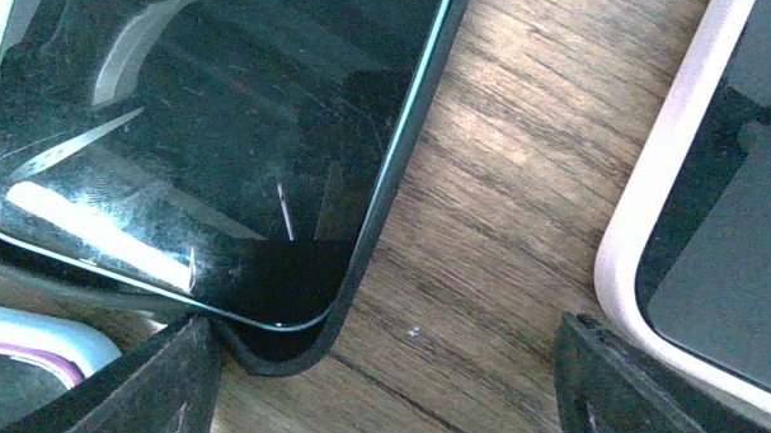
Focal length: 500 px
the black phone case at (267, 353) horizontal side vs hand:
Left.
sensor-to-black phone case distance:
93 mm.
